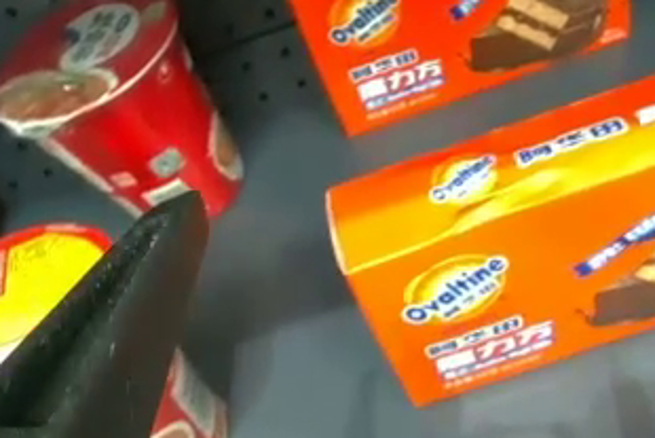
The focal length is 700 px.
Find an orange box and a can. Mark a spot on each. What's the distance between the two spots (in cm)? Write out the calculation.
Orange box: pixel (535, 242), depth ≈ 23.3 cm
Can: pixel (98, 92), depth ≈ 30.8 cm
Difference in the image plane ≈ 19.4 cm
Depth difference = 30.8 - 23.3 = 7.5 cm
Distance = √(difference in the image plane² + depth difference²) = √(19.4² + 7.5²) = 20.8 cm
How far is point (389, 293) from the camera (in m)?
0.233
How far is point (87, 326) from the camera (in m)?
0.089
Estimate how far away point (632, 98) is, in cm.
23.4
